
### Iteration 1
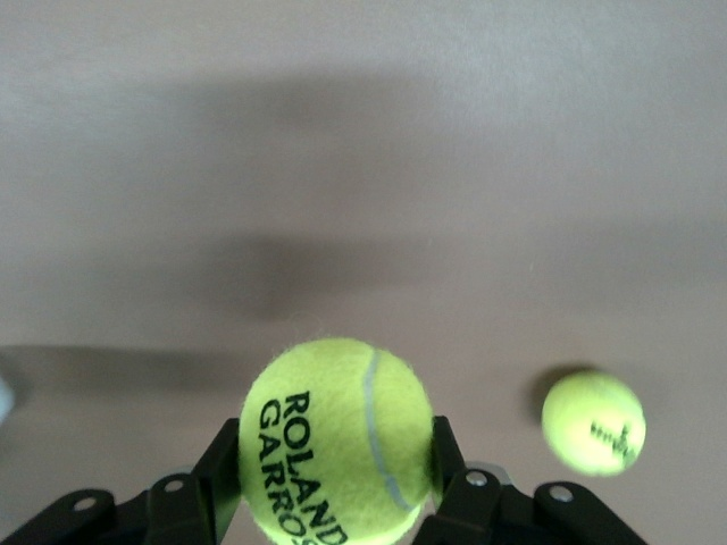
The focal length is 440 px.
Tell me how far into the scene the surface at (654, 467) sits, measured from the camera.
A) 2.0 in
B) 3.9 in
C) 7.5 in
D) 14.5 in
D) 14.5 in

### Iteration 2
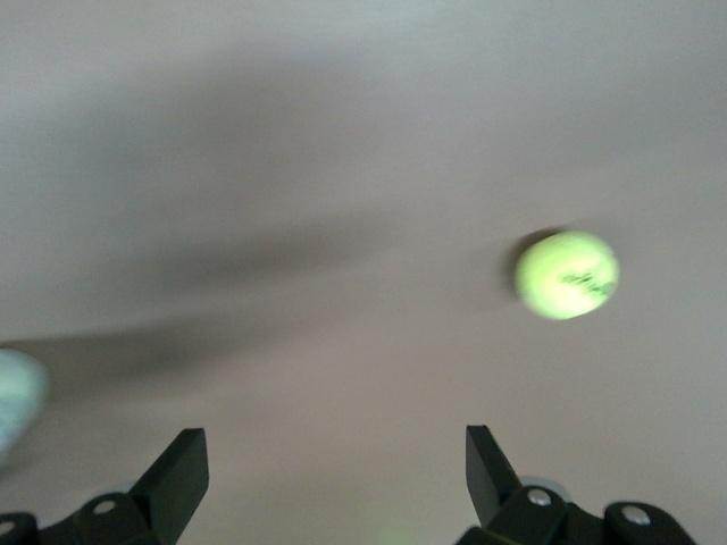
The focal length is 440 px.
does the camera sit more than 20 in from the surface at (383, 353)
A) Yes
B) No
B) No
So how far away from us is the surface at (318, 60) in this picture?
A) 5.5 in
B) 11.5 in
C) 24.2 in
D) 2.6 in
B) 11.5 in
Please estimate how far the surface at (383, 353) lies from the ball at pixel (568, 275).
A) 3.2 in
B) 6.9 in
B) 6.9 in
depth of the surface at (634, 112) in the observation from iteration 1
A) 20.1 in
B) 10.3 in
B) 10.3 in
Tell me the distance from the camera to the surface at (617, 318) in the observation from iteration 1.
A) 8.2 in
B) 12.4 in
B) 12.4 in
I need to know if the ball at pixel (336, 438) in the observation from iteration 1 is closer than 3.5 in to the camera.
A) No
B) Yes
A) No
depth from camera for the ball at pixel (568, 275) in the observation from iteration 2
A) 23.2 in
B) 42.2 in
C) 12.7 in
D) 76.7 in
C) 12.7 in
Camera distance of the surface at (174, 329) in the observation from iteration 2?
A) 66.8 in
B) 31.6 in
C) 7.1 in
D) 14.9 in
D) 14.9 in
